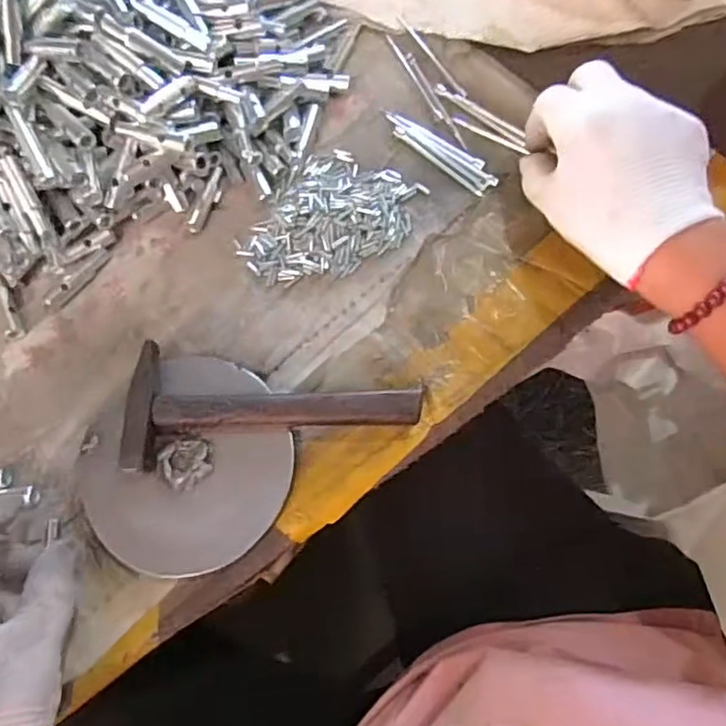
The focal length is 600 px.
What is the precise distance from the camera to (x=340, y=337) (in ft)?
1.26

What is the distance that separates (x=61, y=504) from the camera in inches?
14.24

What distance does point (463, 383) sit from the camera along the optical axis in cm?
37.1

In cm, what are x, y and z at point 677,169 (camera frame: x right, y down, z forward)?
(16.9, -10.4, 32.3)

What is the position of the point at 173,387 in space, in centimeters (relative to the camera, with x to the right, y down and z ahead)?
(-11.6, 1.5, 36.9)

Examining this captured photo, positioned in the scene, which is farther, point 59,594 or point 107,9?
point 107,9

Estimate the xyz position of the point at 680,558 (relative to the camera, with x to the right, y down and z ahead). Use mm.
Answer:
(272, 167, 514)

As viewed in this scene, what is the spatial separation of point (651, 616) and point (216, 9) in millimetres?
529

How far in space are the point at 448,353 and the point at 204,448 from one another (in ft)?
0.53

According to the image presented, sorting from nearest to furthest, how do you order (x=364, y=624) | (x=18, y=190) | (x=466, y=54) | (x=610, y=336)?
(x=18, y=190), (x=466, y=54), (x=364, y=624), (x=610, y=336)

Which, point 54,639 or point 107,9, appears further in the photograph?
point 107,9

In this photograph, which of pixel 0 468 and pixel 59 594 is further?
pixel 0 468

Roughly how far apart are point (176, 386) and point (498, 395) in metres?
0.20

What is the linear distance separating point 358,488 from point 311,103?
25.7cm

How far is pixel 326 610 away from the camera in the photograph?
1.811 ft

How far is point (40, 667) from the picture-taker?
0.29 metres

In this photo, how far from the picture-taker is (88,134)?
1.214 ft

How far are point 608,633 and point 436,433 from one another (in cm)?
20.1

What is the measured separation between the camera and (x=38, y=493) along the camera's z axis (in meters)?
0.37

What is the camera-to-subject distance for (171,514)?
0.35 meters

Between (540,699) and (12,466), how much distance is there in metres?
0.32

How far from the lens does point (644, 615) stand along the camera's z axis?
45.0cm

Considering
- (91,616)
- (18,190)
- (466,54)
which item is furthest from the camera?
(466,54)
